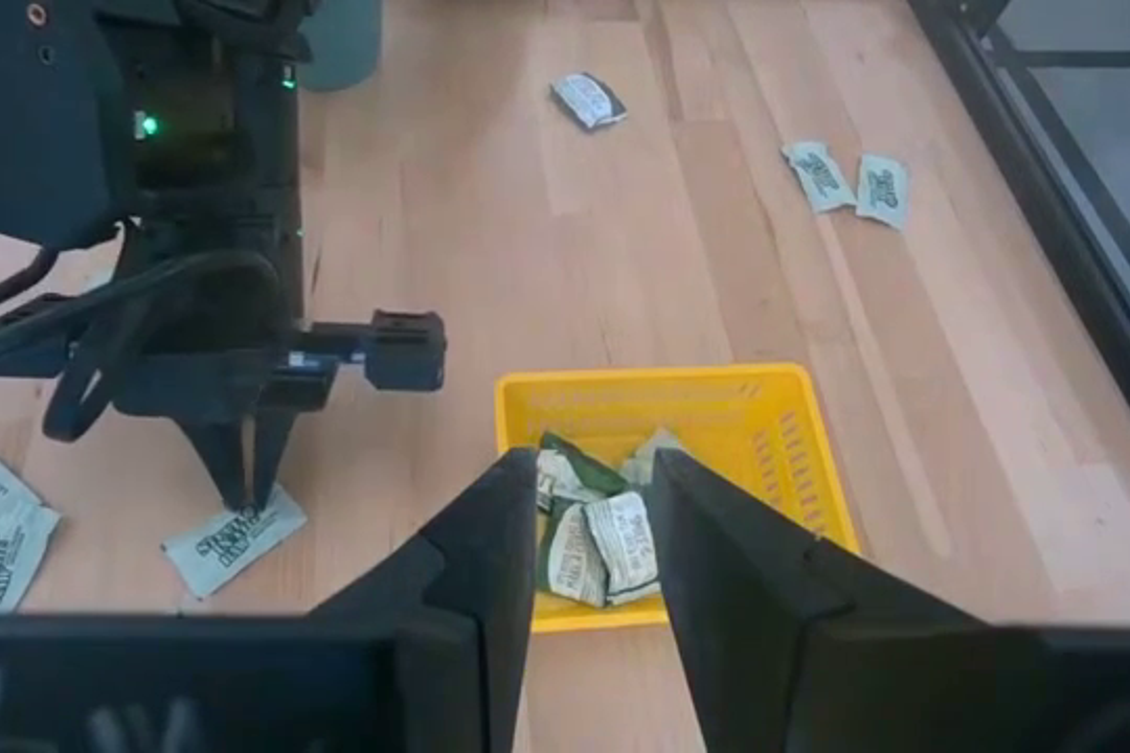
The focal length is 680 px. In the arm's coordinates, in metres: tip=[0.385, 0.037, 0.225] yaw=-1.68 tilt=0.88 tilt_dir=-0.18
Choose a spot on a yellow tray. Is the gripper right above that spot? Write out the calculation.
Yellow tray: pixel (739, 411)
Spot straight below the gripper: (510, 665)
Error right in the image ≈ 0.117 m
Error up in the image ≈ 0.120 m
Image right, in the arm's axes = (cos(yaw), sin(yaw)) = (cos(-1.68), sin(-1.68)) = (-0.109, -0.994)
Image up, in the arm's axes = (-sin(yaw), cos(yaw)) = (0.994, -0.109)
Move = error right × image right + error up × image up = 0.117 × (-0.109, -0.994) + 0.120 × (0.994, -0.109) = (0.107, -0.129) m
Goal = tip + move = (0.385, 0.037) + (0.107, -0.129) = (0.492, -0.092) m
Distance to move = √(0.107² + (-0.129)²) = 0.168 m
Lined up (within 0.02 m)? 0.168 ≥ 0.02, so no
